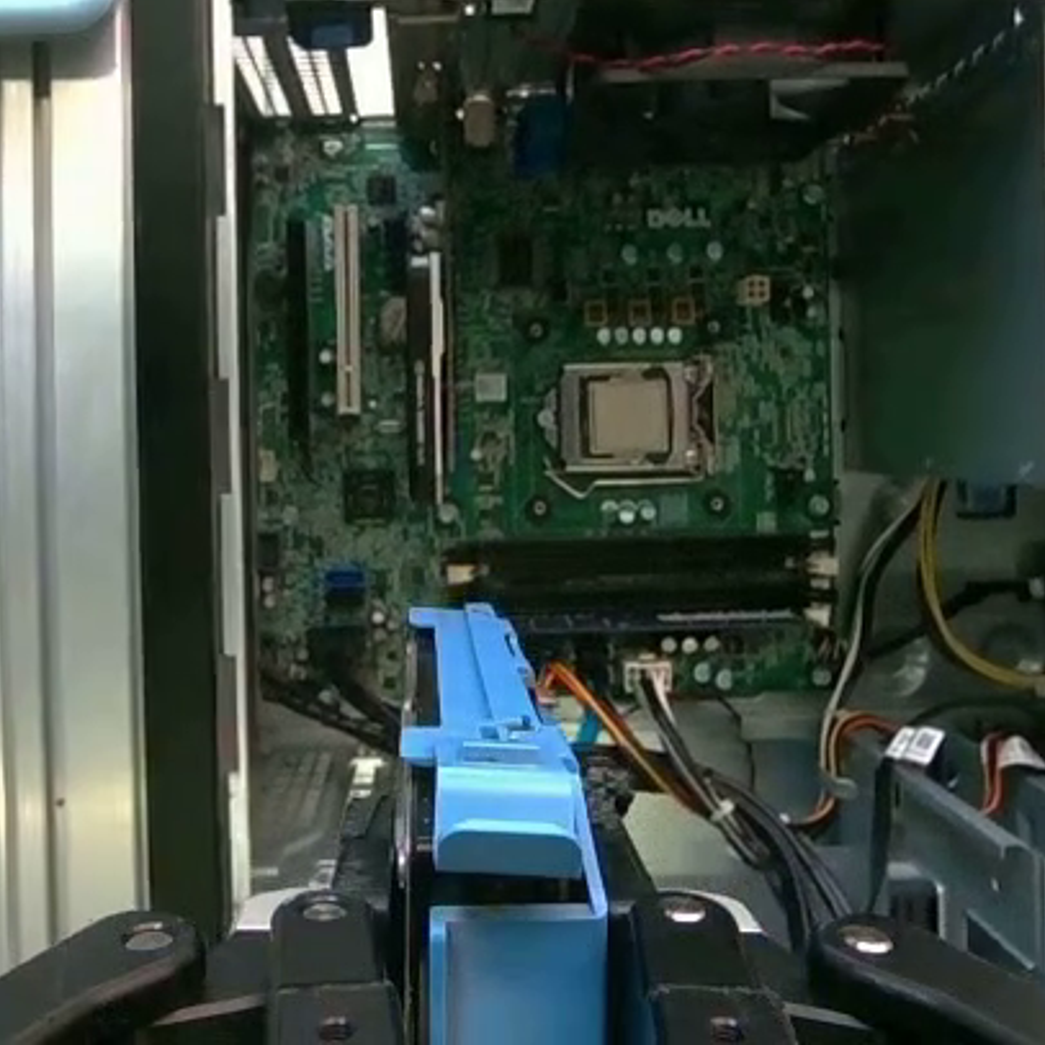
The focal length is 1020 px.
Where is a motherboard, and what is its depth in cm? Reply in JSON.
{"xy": [544, 389], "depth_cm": 42.9}
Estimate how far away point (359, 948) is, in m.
0.10
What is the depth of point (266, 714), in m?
0.43
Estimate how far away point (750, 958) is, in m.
0.10
